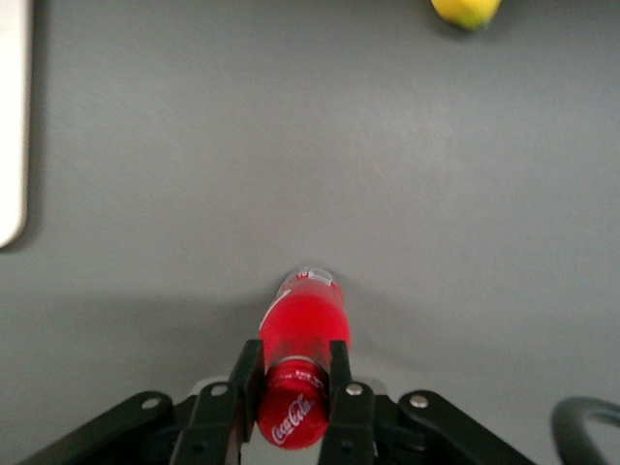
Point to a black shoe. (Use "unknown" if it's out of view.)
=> unknown
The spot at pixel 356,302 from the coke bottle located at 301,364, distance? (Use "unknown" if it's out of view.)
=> Between the spot at pixel 356,302 and the coke bottle located at 301,364, the distance is 186 millimetres.
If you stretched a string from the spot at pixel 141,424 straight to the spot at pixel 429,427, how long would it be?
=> The estimated distance from the spot at pixel 429,427 to the spot at pixel 141,424 is 74 millimetres.
